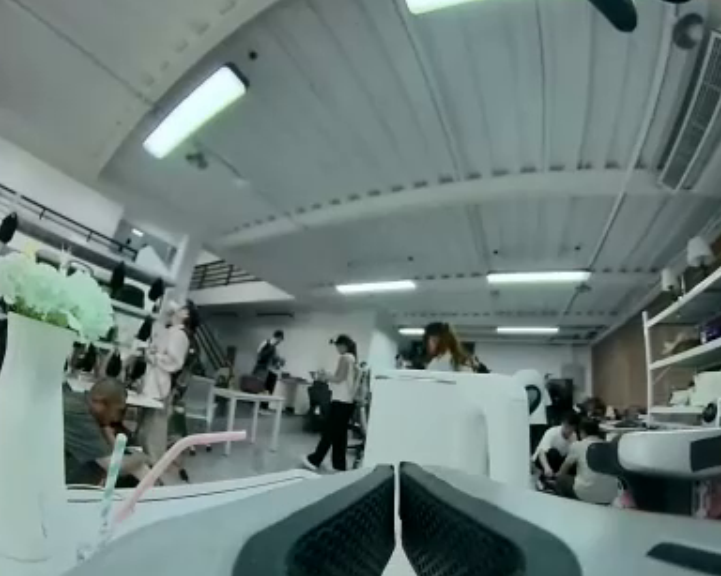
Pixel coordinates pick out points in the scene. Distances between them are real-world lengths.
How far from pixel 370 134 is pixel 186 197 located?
2.378 m

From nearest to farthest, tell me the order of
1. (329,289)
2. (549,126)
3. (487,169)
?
(549,126) → (487,169) → (329,289)

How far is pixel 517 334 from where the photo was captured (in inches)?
190.03

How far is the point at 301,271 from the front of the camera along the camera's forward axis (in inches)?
182.17

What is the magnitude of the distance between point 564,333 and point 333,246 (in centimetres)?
449.8

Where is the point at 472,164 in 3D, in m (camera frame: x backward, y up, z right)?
(-2.192, 1.051, 0.905)

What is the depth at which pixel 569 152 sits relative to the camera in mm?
1798

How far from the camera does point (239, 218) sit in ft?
11.489

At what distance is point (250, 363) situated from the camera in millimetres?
4843

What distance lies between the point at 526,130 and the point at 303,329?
423.5 cm

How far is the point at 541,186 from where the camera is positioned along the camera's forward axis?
1.996 m

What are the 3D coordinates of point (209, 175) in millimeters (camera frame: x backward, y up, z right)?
(-2742, 1191, -1564)

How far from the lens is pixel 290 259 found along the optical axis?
4.298 metres

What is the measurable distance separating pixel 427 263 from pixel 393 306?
5.122ft

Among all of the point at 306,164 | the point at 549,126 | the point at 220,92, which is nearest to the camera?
the point at 220,92

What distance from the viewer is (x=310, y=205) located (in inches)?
121.98

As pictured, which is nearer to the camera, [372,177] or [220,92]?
[220,92]

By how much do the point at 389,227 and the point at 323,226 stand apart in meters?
0.738

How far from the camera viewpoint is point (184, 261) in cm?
338.2

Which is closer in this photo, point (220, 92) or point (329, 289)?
point (220, 92)

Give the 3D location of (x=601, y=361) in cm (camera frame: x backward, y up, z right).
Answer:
(-433.2, -132.5, 473.1)

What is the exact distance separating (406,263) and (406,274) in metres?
0.343

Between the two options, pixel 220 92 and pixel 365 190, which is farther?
pixel 365 190
